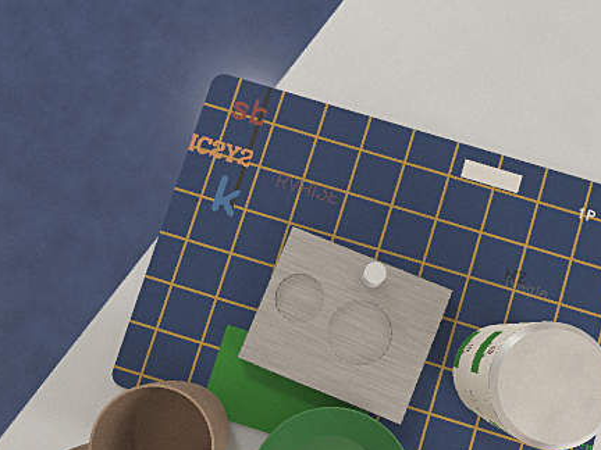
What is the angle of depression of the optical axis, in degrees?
78

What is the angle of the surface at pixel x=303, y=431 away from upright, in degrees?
42

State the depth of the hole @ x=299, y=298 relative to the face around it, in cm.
0.6

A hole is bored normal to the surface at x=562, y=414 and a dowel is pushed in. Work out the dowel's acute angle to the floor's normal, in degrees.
0

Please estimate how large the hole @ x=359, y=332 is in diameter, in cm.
4.9

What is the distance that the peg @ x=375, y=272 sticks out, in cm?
3.1

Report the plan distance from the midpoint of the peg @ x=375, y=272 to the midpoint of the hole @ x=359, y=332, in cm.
4.3

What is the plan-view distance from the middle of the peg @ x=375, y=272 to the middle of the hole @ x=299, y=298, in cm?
5.8

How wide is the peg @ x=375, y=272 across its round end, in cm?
1.6

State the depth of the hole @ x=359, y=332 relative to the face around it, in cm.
0.4

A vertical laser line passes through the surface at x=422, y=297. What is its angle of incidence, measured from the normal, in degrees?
0

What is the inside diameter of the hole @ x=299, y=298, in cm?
3.8

